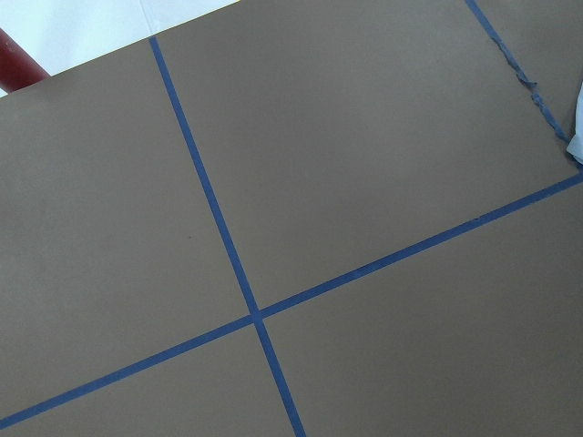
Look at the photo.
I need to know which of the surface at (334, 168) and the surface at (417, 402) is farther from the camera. the surface at (334, 168)
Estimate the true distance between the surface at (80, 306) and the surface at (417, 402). 38.2 cm
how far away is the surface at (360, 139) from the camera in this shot 50.9 cm
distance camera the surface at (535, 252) 45.8 cm
